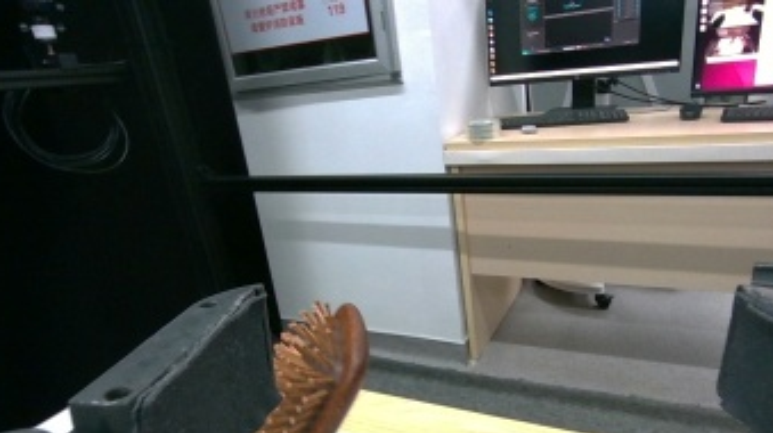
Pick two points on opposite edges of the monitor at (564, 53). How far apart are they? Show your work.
Actual size ≈ 58.4 cm
Edges: (489, 53), (680, 53)
Size in the image = 680 - 489 = 191 px
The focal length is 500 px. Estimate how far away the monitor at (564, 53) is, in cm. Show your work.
Distance from the camera = focal length × actual size / size in the image = 500 × 58.4 / 191 = 152.9 cm
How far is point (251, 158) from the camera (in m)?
1.662
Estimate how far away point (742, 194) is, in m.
0.903
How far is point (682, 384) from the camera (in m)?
1.492
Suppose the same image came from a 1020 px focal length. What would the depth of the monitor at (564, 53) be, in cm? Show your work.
Distance from the camera = focal length × actual size / size in the image = 1020 × 58.4 / 191 = 311.9 cm
